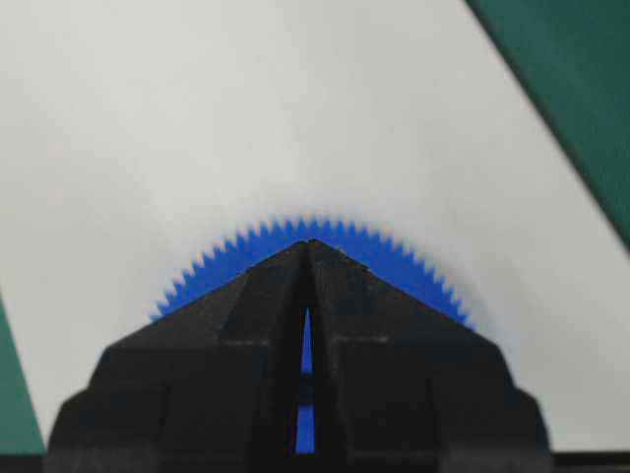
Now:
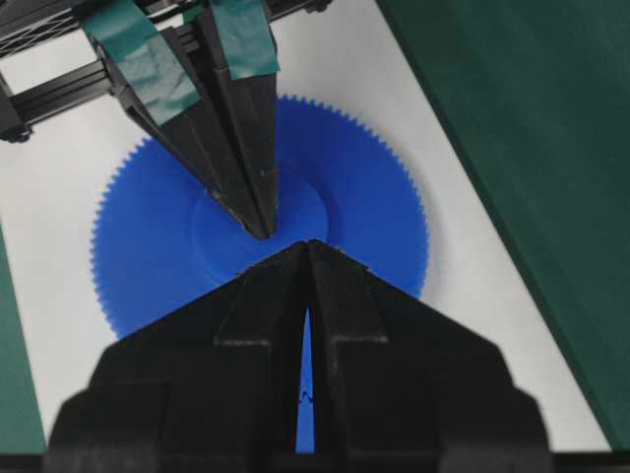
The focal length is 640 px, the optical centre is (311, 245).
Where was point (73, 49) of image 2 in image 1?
out of view
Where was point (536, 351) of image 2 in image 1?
[570, 247]
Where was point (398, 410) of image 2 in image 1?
on the gripper
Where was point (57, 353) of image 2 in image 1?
[27, 300]
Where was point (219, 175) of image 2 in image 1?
moved
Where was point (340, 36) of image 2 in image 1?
out of view
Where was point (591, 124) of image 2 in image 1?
out of view
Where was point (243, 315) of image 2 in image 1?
on the gripper
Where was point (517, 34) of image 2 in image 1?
out of view
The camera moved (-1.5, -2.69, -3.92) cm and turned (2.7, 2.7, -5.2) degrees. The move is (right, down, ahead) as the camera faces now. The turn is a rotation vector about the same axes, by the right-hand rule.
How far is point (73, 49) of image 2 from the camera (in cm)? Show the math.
Same point in image 1: out of view, so can't triangulate
Depth by eye ≈ 37.2 cm
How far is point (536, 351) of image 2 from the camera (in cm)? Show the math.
Same point in image 1: (570, 247)
Lens distortion: small
Without the rotation = (570, 247) rotated by (-2.7, -2.7, 5.2) degrees = (533, 299)
Disparity in y = 299 − 351 = -52 px
Pixels from centre = 299 − 245 = 54 px
Depth = (focal length × move down − pixels from centre × move ahead) / disparity = (640 × (-2.69) − 54 × (-3.92)) / (-52) = (-1721.6 − (-211.68)) / (-52) = -1509.92 / (-52) = 29.0 cm
